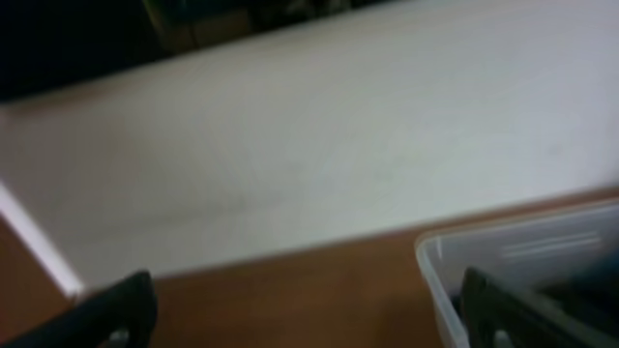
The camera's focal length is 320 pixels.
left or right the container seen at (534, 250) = right
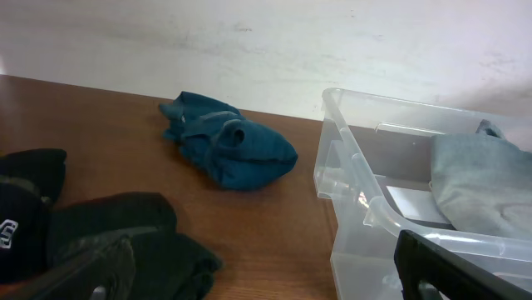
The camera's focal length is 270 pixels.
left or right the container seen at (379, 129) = right
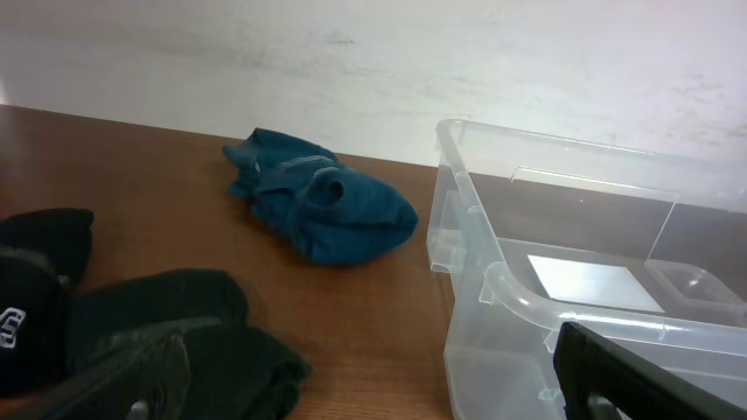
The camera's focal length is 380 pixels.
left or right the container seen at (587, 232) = right
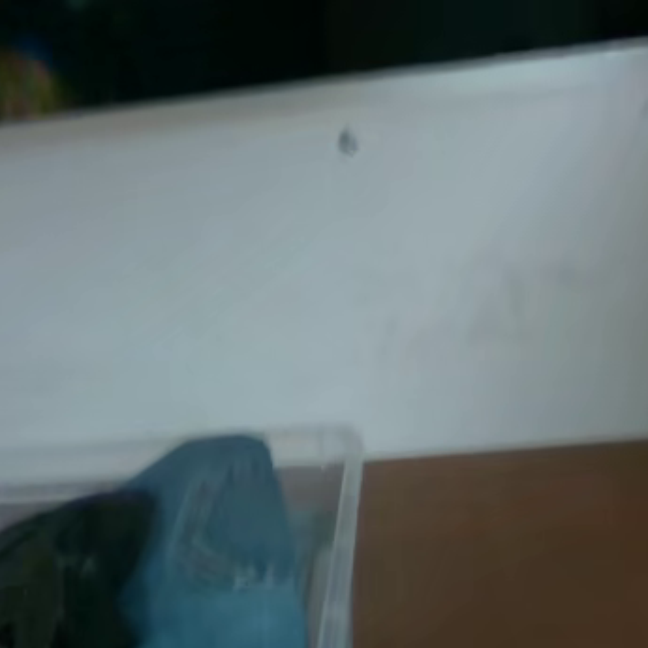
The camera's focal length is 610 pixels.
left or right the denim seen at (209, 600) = left
